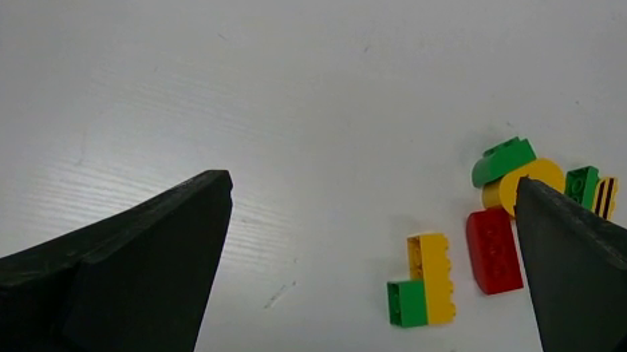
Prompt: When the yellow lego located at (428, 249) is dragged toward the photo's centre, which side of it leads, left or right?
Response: Left.

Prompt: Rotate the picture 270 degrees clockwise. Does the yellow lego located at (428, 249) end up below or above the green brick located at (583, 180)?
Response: Below.

